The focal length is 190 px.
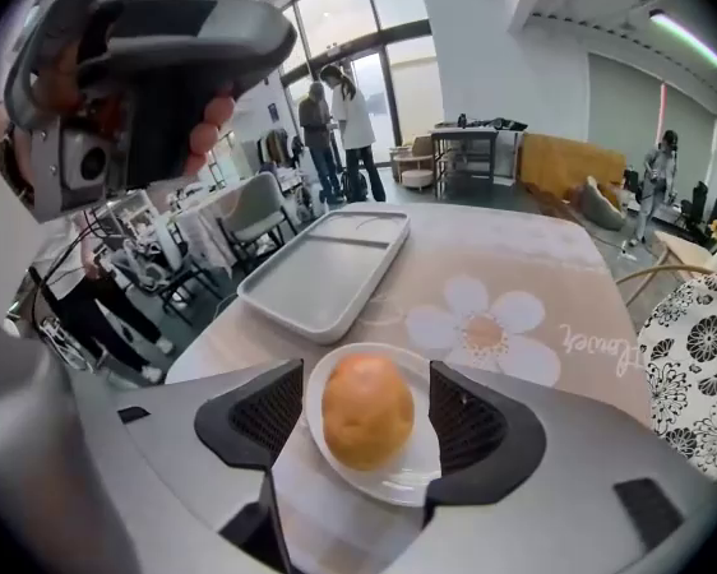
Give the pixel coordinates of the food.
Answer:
(366, 408)

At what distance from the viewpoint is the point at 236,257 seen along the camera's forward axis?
137.9 cm

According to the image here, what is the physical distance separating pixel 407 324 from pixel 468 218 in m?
0.283

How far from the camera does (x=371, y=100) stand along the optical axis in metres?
2.586

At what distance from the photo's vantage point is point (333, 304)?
266mm

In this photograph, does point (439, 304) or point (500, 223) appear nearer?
point (439, 304)

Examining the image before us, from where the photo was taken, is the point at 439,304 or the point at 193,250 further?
the point at 193,250

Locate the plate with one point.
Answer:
(413, 487)

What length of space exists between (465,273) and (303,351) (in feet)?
0.807

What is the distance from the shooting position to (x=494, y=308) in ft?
0.692

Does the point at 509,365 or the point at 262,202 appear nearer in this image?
the point at 509,365

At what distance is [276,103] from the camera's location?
3.022 m

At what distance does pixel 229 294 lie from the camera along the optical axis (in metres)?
1.542

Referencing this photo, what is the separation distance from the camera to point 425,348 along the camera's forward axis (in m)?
0.202

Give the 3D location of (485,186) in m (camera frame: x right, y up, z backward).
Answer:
(1.584, 1.216, -1.940)

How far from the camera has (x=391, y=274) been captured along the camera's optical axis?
291mm

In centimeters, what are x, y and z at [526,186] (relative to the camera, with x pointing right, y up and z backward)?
(227.6, 130.2, -188.7)

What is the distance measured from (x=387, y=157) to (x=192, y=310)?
397.0 centimetres

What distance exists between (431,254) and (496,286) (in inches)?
4.46
